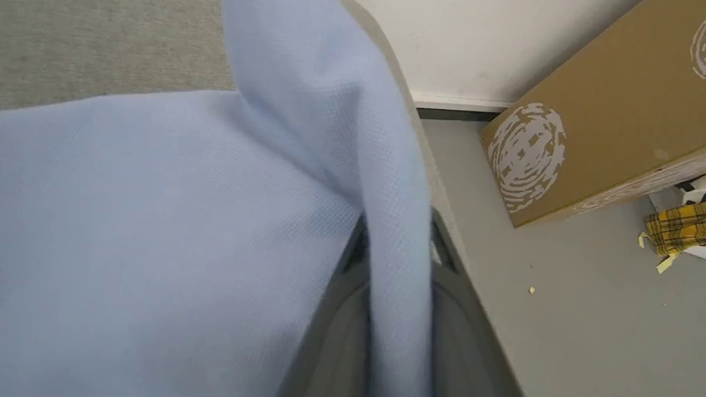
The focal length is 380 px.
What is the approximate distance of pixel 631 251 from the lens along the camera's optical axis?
906mm

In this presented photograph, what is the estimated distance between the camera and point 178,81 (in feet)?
0.811

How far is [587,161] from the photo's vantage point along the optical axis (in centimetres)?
61.6

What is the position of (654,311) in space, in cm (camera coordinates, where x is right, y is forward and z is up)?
(73.6, 85.6, -28.2)

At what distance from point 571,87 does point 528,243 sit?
34.7 centimetres

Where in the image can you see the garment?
[103,237]

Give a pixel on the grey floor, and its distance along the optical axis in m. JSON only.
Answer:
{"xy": [641, 352], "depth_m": 0.789}

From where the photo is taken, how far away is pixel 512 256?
0.775m

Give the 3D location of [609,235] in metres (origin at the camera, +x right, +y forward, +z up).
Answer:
(0.653, 0.899, -0.098)

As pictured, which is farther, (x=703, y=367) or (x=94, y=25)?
(x=703, y=367)

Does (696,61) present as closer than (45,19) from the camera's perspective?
No

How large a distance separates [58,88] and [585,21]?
742mm

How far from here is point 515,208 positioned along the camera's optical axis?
77.6 cm

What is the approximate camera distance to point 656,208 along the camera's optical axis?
1002mm

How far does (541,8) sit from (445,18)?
0.169 m

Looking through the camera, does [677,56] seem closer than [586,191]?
Yes

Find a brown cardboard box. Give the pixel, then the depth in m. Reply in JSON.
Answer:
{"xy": [679, 84], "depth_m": 0.473}

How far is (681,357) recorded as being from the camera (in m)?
0.815

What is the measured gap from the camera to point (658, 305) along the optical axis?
0.869m
